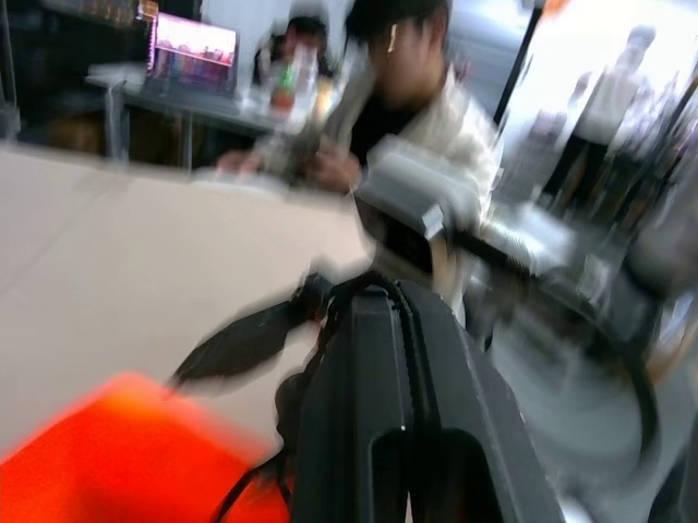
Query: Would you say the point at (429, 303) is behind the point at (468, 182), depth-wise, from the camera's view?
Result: no
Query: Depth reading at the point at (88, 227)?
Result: 449 mm
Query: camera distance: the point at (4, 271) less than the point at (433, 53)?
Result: yes
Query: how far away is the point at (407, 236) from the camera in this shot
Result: 157 mm
